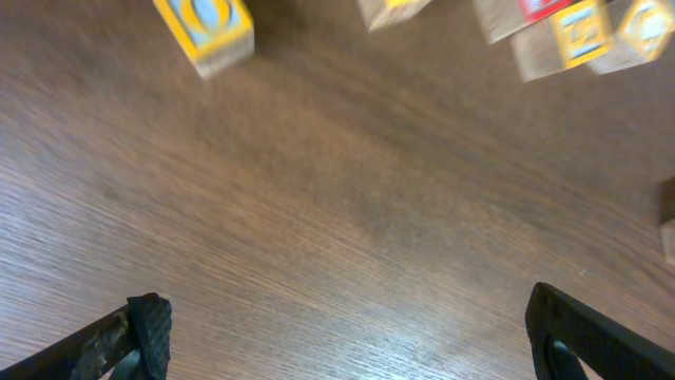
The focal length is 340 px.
Input: Question for the scene: gripper goes 7 centimeters ahead in its facing direction — is the wooden cube seen at (209,24) still beyond it? Return JSON.
Output: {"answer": true}
Input: The wooden cube seen at (209,24), relative to the gripper: left side or right side? Return JSON.
Output: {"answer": "left"}
Input: What vertical correction in the tool frame aligns the tool tip with the wooden cube seen at (209,24), in cm? Return JSON. Count up as positive.
Output: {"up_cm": 7.2}
